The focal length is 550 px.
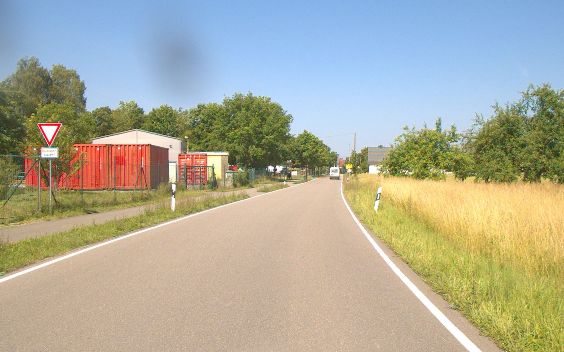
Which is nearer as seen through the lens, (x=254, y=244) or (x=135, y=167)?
(x=254, y=244)

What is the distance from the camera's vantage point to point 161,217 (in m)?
17.8

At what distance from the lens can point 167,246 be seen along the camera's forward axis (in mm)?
11244

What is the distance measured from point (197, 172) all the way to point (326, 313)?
42.2 metres

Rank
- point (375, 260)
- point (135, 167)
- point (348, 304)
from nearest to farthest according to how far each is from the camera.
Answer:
1. point (348, 304)
2. point (375, 260)
3. point (135, 167)

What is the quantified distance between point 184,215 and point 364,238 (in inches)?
333

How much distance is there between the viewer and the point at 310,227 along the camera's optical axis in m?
15.3

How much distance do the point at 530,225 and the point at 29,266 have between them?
9.71m

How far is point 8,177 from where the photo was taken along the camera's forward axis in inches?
829

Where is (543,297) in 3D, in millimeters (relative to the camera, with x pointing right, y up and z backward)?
(2958, -1317, -6252)

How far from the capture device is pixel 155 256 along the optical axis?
9830 mm

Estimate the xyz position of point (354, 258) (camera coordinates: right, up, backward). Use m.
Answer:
(1.28, -1.40, -9.77)

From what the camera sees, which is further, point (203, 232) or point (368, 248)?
point (203, 232)

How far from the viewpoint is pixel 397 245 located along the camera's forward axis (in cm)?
1118

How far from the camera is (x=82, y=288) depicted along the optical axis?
23.4ft

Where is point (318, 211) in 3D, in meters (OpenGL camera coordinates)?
(1.45, -1.36, -21.90)

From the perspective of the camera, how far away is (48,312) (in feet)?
19.5

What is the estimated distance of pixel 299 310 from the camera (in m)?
6.07

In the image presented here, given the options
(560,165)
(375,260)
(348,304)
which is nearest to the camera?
(348,304)

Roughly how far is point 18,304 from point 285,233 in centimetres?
800

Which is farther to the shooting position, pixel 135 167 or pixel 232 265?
pixel 135 167

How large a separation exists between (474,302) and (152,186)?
28810mm

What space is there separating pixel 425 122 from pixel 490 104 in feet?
20.7
